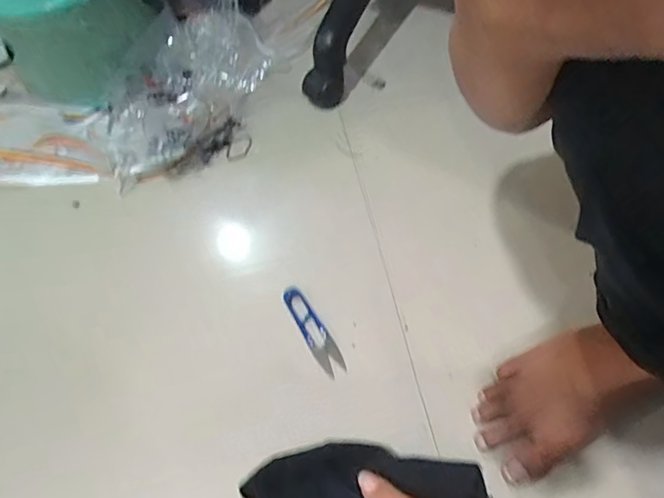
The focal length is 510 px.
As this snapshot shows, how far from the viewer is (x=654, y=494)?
1.443 ft

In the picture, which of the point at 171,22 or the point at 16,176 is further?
the point at 171,22

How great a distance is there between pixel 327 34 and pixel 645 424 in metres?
0.636

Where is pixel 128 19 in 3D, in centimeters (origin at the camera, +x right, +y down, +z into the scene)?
(-27.8, -31.6, 72.8)

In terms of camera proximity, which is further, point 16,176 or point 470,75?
point 16,176

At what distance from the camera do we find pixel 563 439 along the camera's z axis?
44.4 cm

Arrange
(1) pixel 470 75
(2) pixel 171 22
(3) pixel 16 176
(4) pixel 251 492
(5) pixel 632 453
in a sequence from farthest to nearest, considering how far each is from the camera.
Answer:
(2) pixel 171 22 > (3) pixel 16 176 > (5) pixel 632 453 > (4) pixel 251 492 > (1) pixel 470 75

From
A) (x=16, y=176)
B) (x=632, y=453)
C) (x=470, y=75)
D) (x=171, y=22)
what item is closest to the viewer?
(x=470, y=75)

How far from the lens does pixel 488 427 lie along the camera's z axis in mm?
485

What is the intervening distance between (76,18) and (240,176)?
279 mm

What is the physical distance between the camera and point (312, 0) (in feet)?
3.111

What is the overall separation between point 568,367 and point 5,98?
82.8 centimetres

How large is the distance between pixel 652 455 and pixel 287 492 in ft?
1.110

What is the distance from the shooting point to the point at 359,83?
2.586 ft

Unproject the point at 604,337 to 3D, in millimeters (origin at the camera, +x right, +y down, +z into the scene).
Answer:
(263, 86, 474)

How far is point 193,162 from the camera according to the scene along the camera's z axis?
0.723 m

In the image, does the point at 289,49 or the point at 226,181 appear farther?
the point at 289,49

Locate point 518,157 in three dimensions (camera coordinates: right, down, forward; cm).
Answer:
(26.3, -12.9, 69.8)

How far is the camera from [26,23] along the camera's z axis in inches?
27.61

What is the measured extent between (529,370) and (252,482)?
277 mm

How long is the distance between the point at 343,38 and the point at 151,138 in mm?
308

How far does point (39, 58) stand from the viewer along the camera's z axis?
0.776 m

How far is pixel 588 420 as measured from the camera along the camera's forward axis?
0.441m
